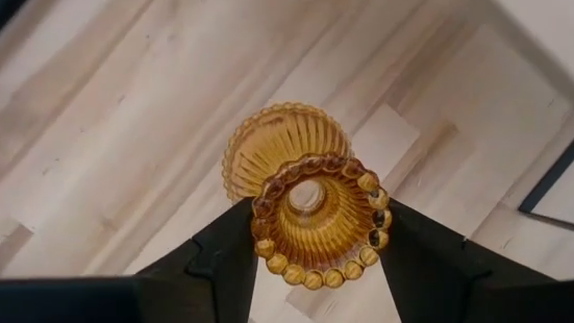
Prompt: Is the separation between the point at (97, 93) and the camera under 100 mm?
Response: Nope

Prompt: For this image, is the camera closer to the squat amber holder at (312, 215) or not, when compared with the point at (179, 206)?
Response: Yep

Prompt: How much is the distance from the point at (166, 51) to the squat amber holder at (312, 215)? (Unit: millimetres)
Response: Around 202 mm, point to point.

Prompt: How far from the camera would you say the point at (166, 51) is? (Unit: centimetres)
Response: Around 25.4 cm.

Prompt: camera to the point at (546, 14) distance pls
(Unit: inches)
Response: Close to 5.0 in.

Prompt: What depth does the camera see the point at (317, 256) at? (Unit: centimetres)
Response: The camera is 9.9 cm from the point at (317, 256).

